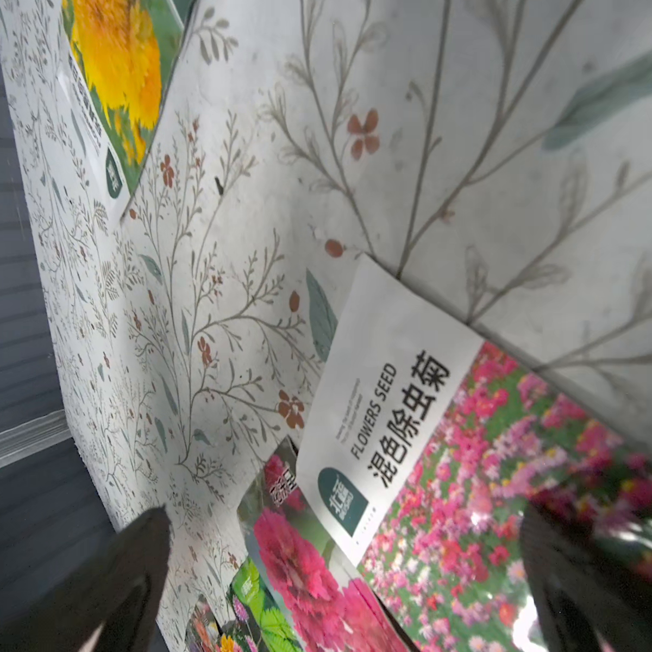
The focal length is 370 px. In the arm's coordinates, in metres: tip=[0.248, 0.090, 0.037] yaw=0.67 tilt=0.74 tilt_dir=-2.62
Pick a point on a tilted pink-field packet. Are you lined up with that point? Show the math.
Tilted pink-field packet: pixel (438, 481)
Where the gripper would land if lowered vertically: (420, 462)
Gap right in the image ≈ 0.007 m
Gap up in the image ≈ -0.003 m
Image right, in the arm's axes = (cos(yaw), sin(yaw)) = (cos(0.67), sin(0.67)) = (0.784, 0.621)
Image up, in the arm's axes = (-sin(yaw), cos(yaw)) = (-0.621, 0.784)
Move = gap right * image right + gap up * image up = 0.007 * (0.784, 0.621) + (-0.003) * (-0.621, 0.784) = (0.007, 0.002) m
Goal = tip + move = (0.248, 0.090) + (0.007, 0.002) = (0.255, 0.092) m
Length of the move = sqrt(0.007^2 + 0.002^2) = 0.007 m
Lined up (within 0.02 m)? 0.007 < 0.02, so yes
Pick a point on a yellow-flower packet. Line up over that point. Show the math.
Yellow-flower packet: pixel (117, 85)
Where the gripper would land if lowered vertically: (420, 462)
Gap right in the image ≈ -0.197 m
Gap up in the image ≈ 0.120 m
Image right, in the arm's axes = (cos(yaw), sin(yaw)) = (cos(0.67), sin(0.67)) = (0.784, 0.621)
Image up, in the arm's axes = (-sin(yaw), cos(yaw)) = (-0.621, 0.784)
Move = gap right * image right + gap up * image up = -0.197 * (0.784, 0.621) + 0.120 * (-0.621, 0.784) = (-0.229, -0.028) m
Goal = tip + move = (0.248, 0.090) + (-0.229, -0.028) = (0.019, 0.062) m
Length of the move = sqrt((-0.229)^2 + (-0.028)^2) = 0.231 m
Lined up before moving (within 0.02 m)? 0.231 >= 0.02, so no
